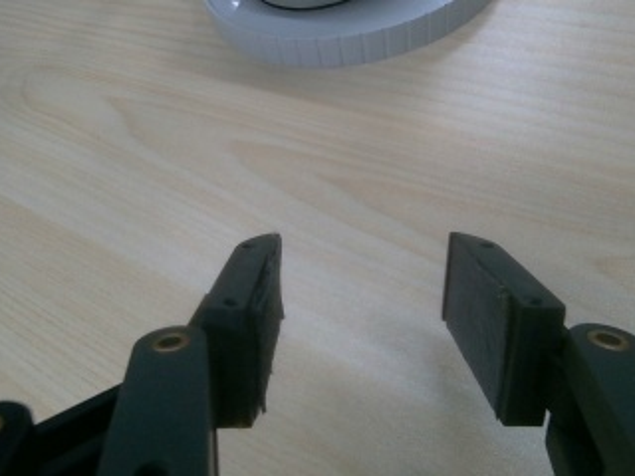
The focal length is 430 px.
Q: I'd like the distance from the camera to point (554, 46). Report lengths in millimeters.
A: Around 178 mm.
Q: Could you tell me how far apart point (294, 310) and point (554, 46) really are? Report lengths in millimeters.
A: Around 153 mm.
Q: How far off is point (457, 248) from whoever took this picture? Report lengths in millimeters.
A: Around 95 mm.
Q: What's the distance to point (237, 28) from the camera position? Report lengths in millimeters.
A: Around 214 mm.
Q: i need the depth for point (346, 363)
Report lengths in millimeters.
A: Around 130 mm.
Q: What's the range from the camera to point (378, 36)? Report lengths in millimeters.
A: Around 189 mm.
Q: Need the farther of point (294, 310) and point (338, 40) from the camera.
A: Point (338, 40).
